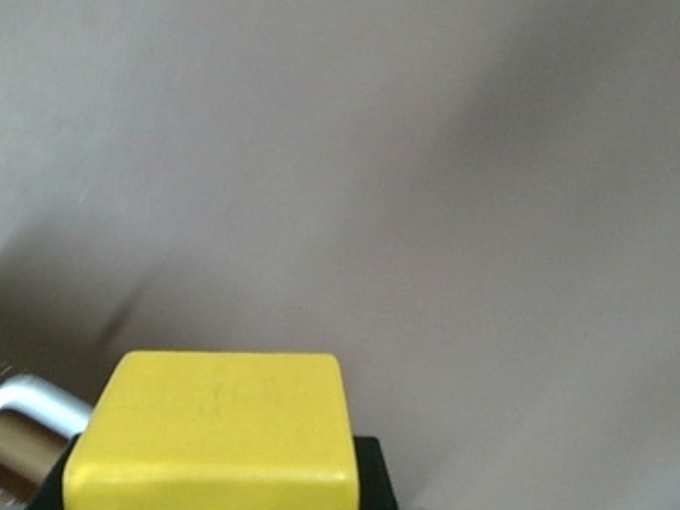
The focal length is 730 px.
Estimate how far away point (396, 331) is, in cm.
53.0
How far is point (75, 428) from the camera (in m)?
0.38
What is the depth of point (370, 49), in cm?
48.7
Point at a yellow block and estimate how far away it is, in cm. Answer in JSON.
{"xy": [212, 490], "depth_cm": 12.6}
